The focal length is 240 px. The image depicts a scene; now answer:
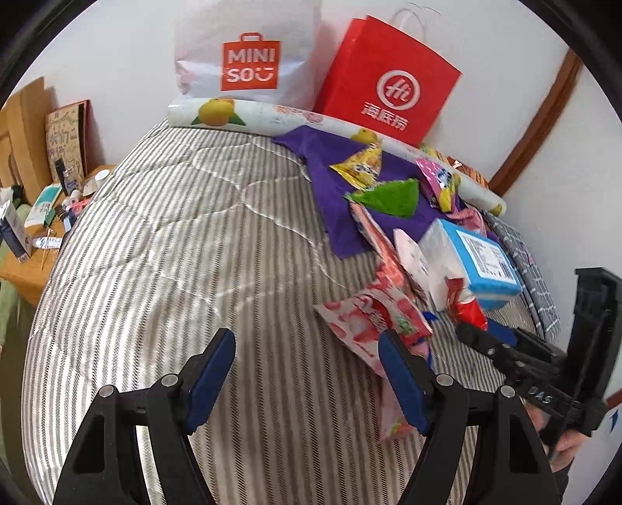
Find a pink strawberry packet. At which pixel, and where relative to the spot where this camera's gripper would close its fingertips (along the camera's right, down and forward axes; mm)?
(366, 315), offset (44, -1, 43)

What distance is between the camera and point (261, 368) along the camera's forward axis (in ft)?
0.47

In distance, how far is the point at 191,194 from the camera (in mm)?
219

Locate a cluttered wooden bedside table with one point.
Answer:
(23, 268)

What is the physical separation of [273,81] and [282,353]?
0.38 m

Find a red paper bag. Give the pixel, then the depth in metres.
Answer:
(389, 82), 0.315 metres

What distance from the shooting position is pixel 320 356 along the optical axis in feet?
0.53

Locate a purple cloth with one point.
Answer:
(336, 178)

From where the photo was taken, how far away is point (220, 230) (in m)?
0.20

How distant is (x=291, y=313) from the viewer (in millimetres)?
177

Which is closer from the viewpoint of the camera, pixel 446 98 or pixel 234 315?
pixel 234 315

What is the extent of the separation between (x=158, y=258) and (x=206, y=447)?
0.14 metres

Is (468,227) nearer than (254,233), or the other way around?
(254,233)

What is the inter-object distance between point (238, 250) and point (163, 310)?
0.263 feet

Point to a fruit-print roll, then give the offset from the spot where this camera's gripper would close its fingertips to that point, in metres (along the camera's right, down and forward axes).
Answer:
(241, 113), offset (-0.098, -0.270, 0.164)

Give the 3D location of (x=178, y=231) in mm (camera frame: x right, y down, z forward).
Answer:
(-113, -34, 187)

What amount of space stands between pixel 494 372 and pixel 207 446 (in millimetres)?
301

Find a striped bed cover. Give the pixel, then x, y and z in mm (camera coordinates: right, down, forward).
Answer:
[175, 241], at (-111, -24, 180)

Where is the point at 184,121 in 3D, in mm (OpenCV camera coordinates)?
(-189, -229, 281)

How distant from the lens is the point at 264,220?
227mm

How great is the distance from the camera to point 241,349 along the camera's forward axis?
14.7 cm

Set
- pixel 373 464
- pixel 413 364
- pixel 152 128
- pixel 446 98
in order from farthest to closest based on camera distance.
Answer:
pixel 446 98
pixel 152 128
pixel 373 464
pixel 413 364

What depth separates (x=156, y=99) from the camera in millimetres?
355
